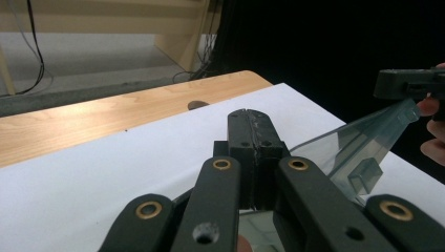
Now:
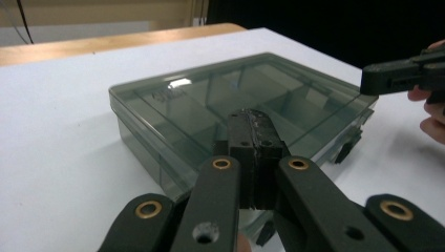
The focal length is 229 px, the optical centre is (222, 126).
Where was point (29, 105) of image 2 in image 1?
[71, 219]
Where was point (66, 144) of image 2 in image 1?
out of view
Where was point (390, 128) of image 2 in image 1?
hidden
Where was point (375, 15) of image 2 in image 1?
[385, 67]
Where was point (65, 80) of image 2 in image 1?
[102, 175]
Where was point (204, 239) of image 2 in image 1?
on the gripper
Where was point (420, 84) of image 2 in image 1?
moved
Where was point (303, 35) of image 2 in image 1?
[312, 72]
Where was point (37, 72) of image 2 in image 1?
[73, 164]
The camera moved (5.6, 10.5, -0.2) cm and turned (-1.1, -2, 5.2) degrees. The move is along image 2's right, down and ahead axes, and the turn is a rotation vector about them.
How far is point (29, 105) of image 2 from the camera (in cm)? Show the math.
Same point in image 1: (71, 219)
Lens distortion: small
Corrected for the turn = (71, 219) rotated by (1.1, 2, -5.2) degrees = (92, 225)
Shift in y = 225 - 105 = 120 px
Pixels from centre = 225 - 126 = 99 px
Depth = (focal length · move down - pixels from centre · move ahead) / shift = (229 · 10.5 - 99 · (-0.2)) / 120 = (2404.5 - (-19.8)) / 120 = 2424.3 / 120 = 20.2 cm
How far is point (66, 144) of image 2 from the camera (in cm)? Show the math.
Same point in image 1: out of view, so can't triangulate
Depth by eye ≈ 17.6 cm
